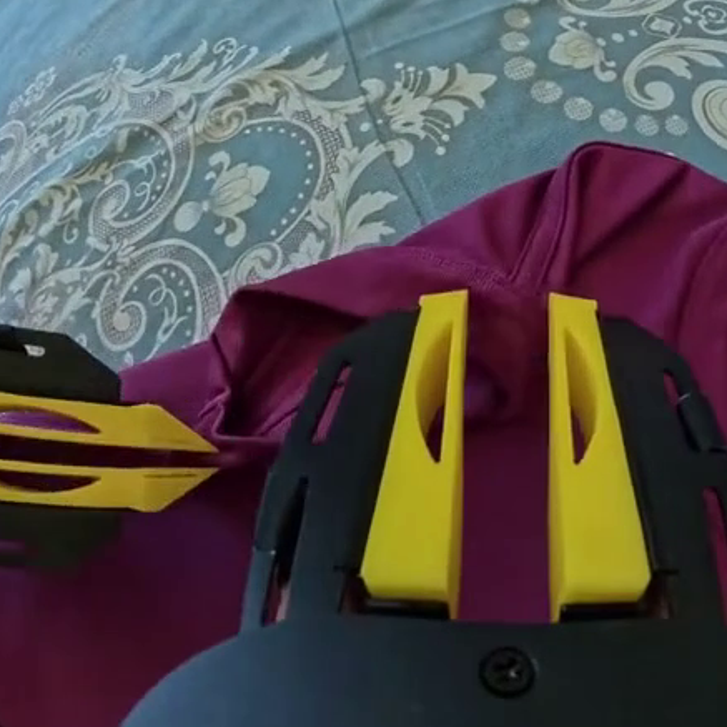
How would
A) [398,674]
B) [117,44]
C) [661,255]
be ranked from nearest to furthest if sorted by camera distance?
[398,674]
[661,255]
[117,44]

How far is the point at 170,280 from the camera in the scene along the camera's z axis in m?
0.265

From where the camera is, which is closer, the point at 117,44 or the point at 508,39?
the point at 508,39

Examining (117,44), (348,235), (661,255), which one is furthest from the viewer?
(117,44)

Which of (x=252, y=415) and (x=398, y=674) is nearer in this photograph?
(x=398, y=674)

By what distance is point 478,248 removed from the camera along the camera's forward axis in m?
0.217

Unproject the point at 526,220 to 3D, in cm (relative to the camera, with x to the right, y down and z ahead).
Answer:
(8.0, -7.2, 21.5)

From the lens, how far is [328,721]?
0.152 ft

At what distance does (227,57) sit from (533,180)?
9.53 inches

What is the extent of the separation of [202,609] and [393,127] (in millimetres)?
279

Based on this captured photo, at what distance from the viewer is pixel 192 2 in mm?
320

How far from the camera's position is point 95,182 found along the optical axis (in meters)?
0.293

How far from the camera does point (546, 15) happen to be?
9.82 inches

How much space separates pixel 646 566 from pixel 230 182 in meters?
0.282

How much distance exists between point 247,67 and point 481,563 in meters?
0.332

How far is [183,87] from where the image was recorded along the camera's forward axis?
29.6 cm

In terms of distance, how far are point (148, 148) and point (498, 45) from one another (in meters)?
0.243

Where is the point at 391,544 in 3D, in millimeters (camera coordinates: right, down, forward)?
(3, 27, 69)

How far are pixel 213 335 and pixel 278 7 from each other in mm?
259

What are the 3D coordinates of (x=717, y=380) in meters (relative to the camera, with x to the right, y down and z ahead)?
(0.167, 0.012, 0.180)

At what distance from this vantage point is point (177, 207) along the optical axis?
0.274 m

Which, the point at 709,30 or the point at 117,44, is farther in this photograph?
the point at 117,44

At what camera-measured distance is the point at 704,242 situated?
18.7 centimetres
